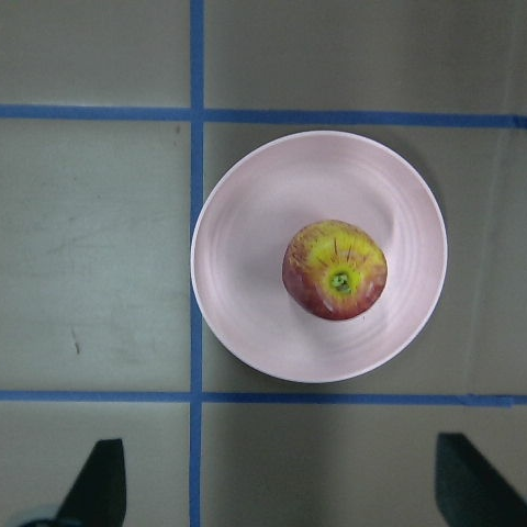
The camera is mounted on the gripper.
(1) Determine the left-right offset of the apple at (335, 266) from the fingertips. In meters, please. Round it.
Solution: right by 0.05 meters
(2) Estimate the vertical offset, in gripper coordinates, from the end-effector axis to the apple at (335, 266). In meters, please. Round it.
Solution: up by 0.04 meters
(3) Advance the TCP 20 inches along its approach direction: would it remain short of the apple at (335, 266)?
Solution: no
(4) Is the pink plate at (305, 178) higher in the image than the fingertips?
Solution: yes
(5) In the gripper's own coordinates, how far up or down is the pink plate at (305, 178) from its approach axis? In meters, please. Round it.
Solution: up by 0.10 meters
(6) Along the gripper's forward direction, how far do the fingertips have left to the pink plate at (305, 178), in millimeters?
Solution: 247 millimeters
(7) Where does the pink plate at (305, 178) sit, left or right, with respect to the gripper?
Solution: right
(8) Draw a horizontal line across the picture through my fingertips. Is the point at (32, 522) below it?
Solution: yes
